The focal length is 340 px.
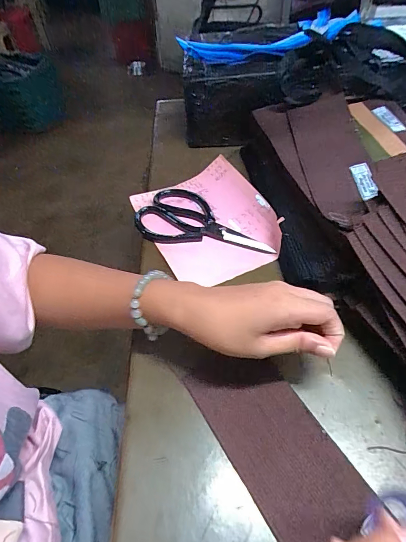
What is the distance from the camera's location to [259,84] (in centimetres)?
50.6

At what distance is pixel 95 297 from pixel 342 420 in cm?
24.2

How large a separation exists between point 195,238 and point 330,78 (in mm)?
302

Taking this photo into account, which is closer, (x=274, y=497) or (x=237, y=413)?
(x=274, y=497)

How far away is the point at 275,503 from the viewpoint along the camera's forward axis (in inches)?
10.20

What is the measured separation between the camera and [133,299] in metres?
0.295

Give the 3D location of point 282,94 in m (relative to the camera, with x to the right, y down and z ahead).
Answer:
(0.118, -0.261, 0.498)

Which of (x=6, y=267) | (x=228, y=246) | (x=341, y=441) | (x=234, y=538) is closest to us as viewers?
(x=234, y=538)

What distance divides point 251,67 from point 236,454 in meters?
0.516

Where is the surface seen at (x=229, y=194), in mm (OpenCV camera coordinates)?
(38, -109, 486)

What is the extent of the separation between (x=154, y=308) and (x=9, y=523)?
222 mm

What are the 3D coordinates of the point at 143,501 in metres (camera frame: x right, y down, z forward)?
(-0.046, 0.178, 0.269)

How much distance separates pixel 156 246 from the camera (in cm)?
44.2

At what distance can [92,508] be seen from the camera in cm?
35.9

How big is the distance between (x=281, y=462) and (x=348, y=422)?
6.7 cm

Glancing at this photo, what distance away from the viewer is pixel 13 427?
0.301 meters

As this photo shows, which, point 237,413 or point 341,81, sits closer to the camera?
point 237,413

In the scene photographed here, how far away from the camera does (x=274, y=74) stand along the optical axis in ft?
1.616

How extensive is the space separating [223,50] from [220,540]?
602 mm

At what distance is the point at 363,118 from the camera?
45.6cm

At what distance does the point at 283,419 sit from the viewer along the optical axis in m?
0.295

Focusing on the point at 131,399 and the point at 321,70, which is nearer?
the point at 131,399

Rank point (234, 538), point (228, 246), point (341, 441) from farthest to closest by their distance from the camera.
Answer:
point (228, 246)
point (341, 441)
point (234, 538)
